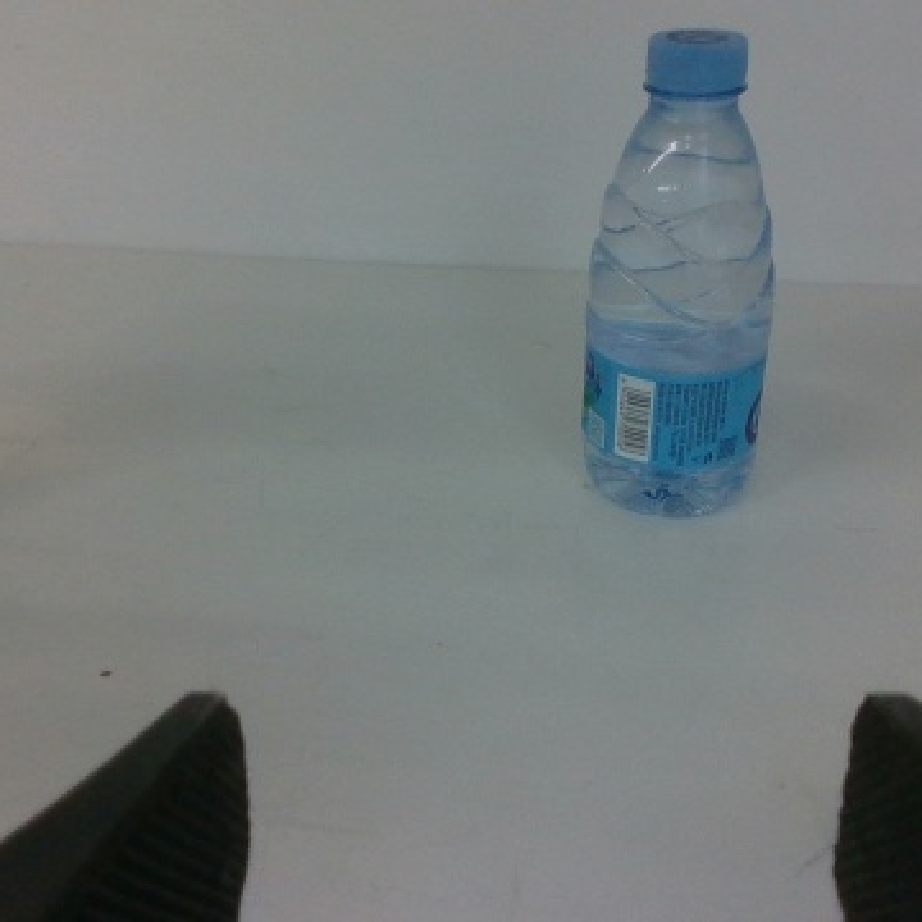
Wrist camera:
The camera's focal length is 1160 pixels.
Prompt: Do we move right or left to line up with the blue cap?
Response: Right.

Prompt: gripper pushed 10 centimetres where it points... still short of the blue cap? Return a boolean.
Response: True

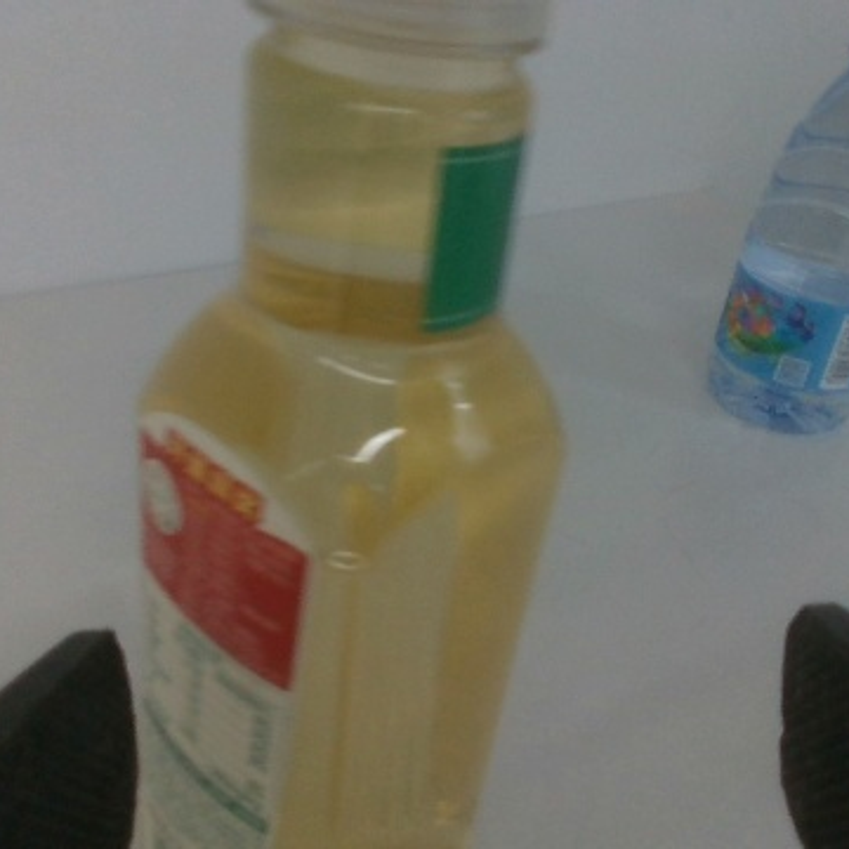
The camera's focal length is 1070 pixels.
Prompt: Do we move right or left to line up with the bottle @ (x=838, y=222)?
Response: Right.

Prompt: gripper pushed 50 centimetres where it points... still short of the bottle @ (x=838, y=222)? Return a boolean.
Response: False

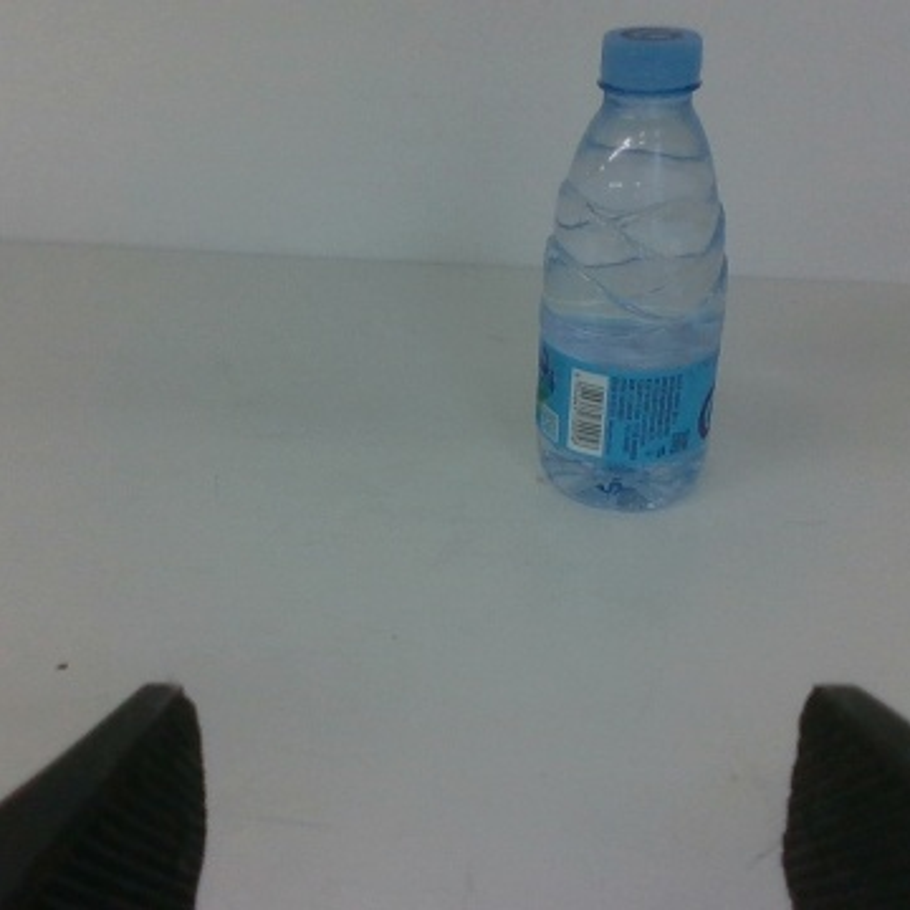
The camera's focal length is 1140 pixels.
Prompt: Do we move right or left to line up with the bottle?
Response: Right.

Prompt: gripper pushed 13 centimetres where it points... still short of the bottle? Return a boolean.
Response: True

